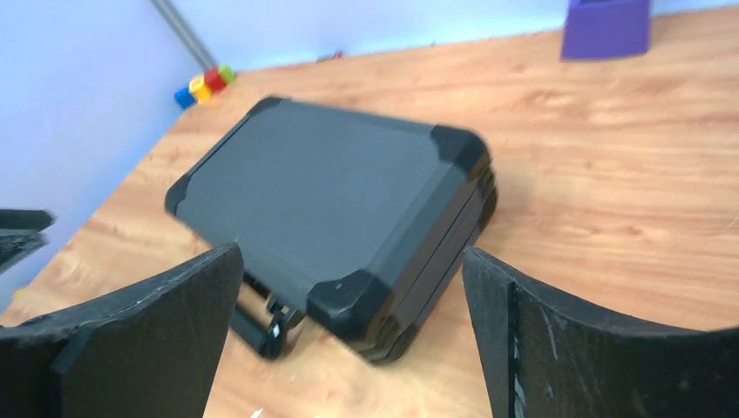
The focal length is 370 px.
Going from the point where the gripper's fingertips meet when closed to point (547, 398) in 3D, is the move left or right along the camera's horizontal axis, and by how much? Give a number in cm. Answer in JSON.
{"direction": "right", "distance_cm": 4.4}

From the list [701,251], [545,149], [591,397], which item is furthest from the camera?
[545,149]

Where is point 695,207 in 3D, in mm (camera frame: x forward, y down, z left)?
(308, 1, -275)

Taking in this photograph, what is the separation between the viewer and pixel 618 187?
1.128 ft

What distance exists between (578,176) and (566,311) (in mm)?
336

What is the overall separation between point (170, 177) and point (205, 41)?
37.9cm

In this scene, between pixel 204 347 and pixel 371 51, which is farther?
pixel 371 51

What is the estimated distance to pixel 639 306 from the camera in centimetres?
27.9

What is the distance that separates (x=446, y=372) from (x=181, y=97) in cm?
80.8

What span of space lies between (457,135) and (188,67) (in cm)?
78.3

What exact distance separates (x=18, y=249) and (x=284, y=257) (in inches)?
7.50

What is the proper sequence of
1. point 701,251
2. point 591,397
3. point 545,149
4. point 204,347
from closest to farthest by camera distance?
1. point 591,397
2. point 204,347
3. point 701,251
4. point 545,149

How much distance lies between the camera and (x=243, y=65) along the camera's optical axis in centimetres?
87.4

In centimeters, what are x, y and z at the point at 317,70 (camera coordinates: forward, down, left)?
(71.8, -26.2, 9.3)

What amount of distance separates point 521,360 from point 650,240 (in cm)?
28.9

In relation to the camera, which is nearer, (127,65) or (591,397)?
(591,397)

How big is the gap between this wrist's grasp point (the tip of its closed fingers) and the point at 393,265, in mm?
125

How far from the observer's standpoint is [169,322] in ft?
0.313

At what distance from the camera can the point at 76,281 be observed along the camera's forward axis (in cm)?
57.2

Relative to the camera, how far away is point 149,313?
87mm

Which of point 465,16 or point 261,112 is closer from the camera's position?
point 261,112

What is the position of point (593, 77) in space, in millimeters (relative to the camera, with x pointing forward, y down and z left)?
(442, -155, -272)

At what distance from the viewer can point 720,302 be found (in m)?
0.262

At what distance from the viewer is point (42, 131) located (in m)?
0.652

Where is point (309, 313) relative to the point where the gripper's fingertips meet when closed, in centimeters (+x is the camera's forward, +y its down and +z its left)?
(12.3, 5.9, 3.5)

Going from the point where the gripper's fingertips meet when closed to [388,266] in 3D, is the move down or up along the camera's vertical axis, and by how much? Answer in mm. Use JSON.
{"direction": "down", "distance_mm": 24}

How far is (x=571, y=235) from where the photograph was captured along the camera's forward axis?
1.090ft
